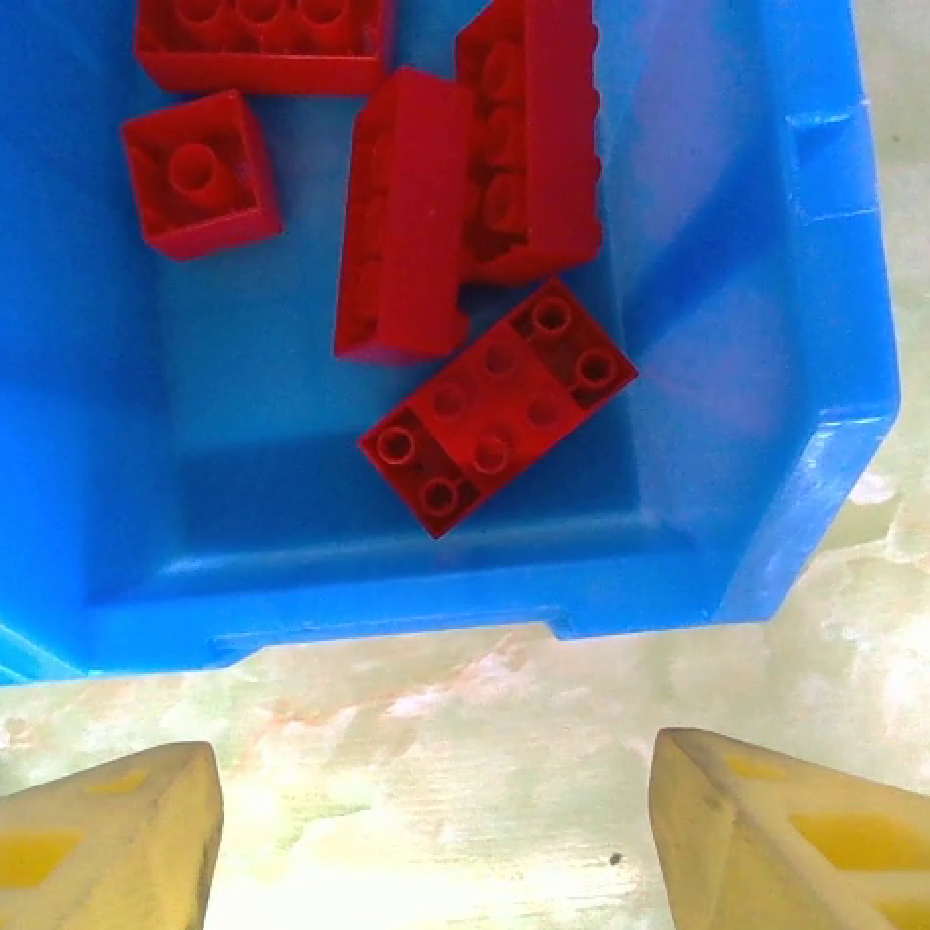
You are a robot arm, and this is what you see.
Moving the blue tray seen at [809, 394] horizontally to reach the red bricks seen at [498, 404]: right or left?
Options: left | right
left

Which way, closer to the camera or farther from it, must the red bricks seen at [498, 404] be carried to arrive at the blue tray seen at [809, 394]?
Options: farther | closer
closer

